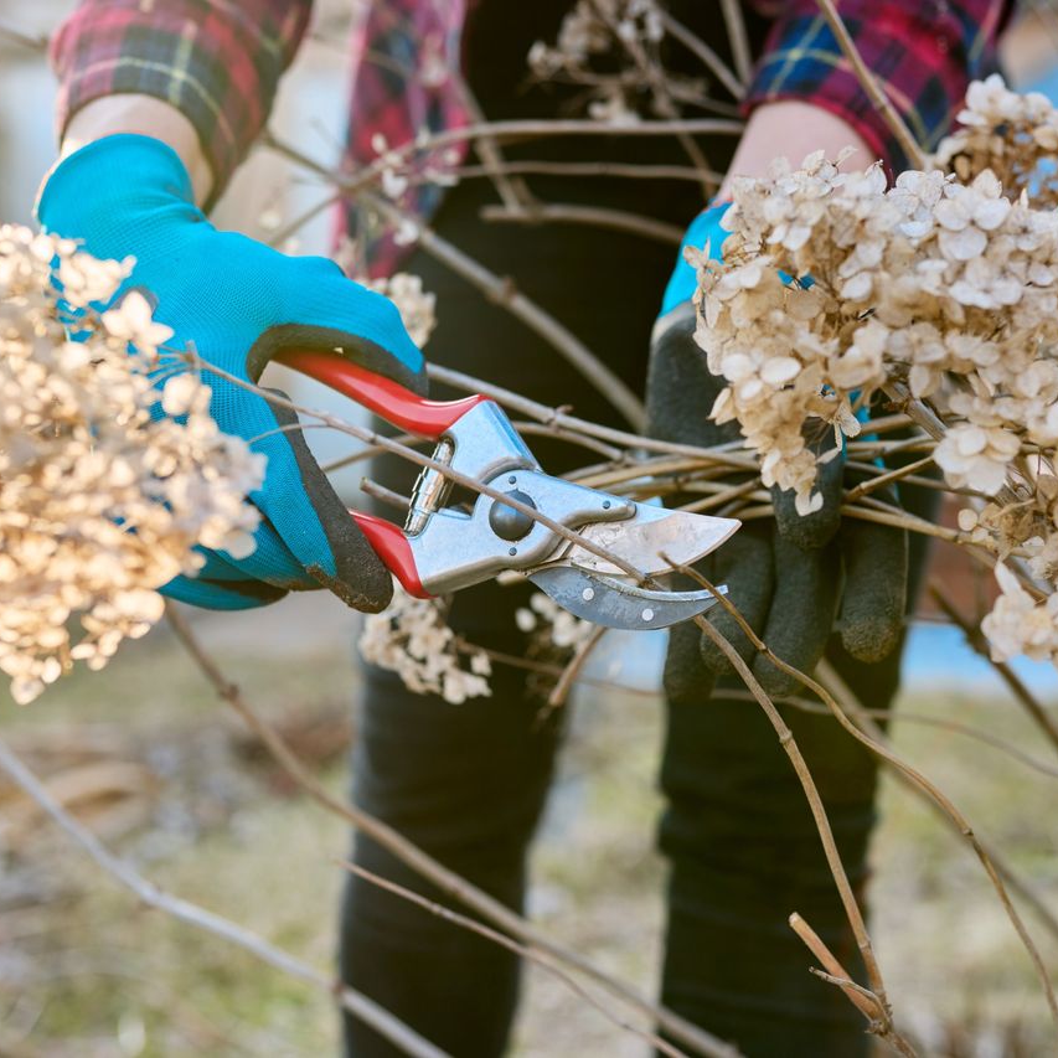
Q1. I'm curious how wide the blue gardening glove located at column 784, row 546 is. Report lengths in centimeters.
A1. 10.2

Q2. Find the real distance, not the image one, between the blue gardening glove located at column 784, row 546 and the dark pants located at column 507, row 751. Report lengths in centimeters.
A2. 37.8

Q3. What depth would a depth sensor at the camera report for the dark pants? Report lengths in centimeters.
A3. 106.3

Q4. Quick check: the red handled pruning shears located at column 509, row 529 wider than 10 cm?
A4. no

